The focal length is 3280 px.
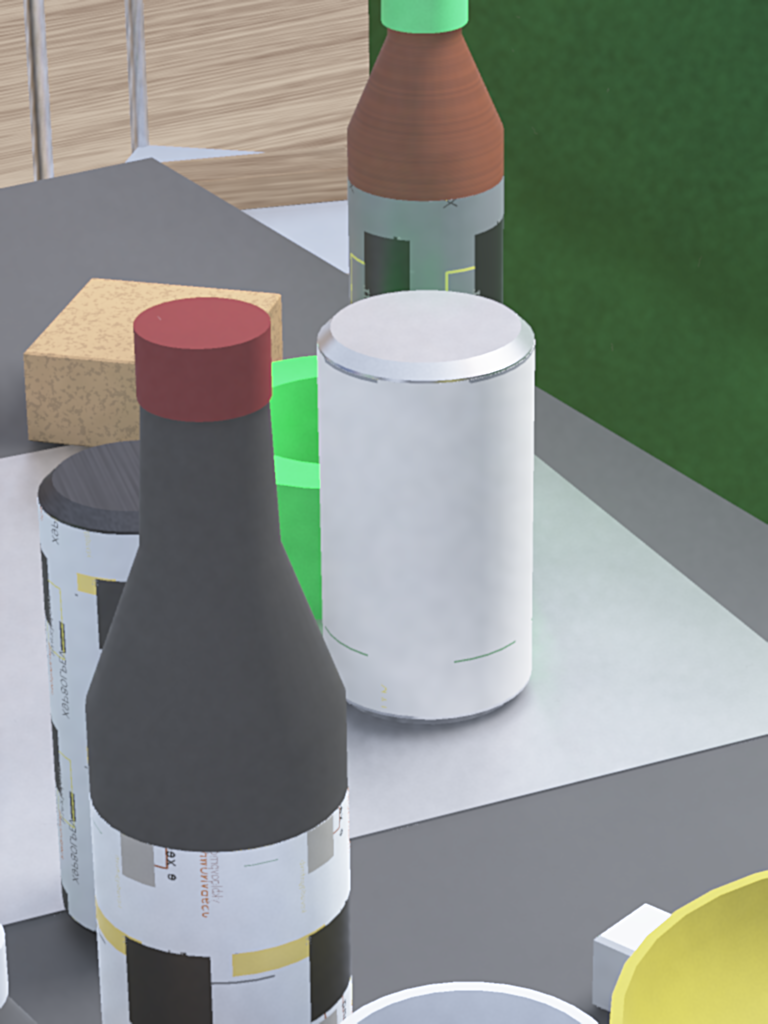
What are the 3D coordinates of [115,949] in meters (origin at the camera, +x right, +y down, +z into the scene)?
(-0.062, 0.102, 0.762)

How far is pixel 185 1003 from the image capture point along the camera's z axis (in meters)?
0.755

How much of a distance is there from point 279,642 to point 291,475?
1.141 ft

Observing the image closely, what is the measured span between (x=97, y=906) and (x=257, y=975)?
0.044 meters

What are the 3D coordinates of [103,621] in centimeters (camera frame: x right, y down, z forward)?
(-7.4, 2.9, 86.3)

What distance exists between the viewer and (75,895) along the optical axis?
90.9 cm

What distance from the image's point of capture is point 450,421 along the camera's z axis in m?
0.974

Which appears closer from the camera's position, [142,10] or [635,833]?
[635,833]

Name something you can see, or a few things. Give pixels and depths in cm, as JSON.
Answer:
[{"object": "can", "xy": [427, 503], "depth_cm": 98.5}]

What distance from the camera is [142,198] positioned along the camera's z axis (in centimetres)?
146.0

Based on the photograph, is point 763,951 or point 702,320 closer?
point 763,951

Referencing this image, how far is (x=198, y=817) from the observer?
733 millimetres

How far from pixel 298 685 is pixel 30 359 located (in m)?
0.493

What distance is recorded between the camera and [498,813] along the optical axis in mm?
975

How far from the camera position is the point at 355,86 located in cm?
387.7

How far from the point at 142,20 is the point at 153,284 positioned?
60.39 inches

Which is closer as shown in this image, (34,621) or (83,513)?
(83,513)

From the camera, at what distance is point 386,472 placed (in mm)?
983
